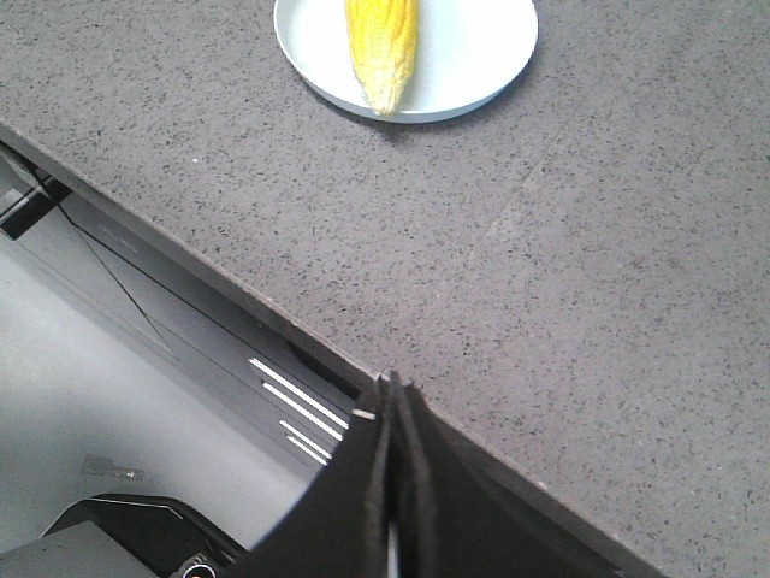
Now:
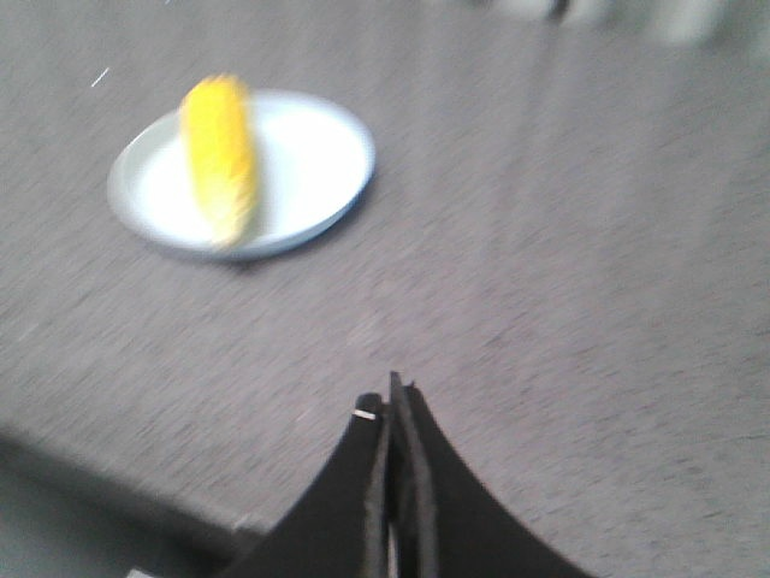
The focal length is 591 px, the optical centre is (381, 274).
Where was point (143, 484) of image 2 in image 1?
[297, 325]
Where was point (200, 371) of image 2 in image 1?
[349, 231]
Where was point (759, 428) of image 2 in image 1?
out of view
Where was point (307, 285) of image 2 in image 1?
[456, 164]
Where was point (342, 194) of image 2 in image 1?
[507, 68]
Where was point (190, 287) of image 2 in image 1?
[344, 142]
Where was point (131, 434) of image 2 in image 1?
[287, 277]
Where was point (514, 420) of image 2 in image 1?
[636, 344]
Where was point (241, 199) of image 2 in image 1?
[409, 59]
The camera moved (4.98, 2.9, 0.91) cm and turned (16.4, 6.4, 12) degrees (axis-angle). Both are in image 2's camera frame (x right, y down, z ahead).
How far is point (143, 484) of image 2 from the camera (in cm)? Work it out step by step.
Same point in image 1: (297, 325)
Lens distortion: small
Corrected for the turn = (297, 325) rotated by (-16.4, -6.4, -12) degrees = (252, 533)
Parallax in x = 252 - 143 = 109 px
Pixels from centre = 252 - 381 = -129 px
Depth = (focal length * move right - pixels from centre * move ahead) / parallax = (591 * 4.98 - (-129) * 0.91) / 109 = (2943.18 - (-117.39)) / 109 = 3060.57 / 109 = 28.1 cm
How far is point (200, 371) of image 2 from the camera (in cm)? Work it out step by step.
Same point in image 1: (349, 231)
Lens distortion: small
Corrected for the turn = (349, 231) rotated by (-16.4, -6.4, -12) degrees = (290, 417)
Parallax in x = 290 - 200 = 90 px
Pixels from centre = 290 - 381 = -91 px
Depth = (focal length * move right - pixels from centre * move ahead) / parallax = (591 * 4.98 - (-91) * 0.91) / 90 = (2943.18 - (-82.81)) / 90 = 3025.99 / 90 = 33.6 cm
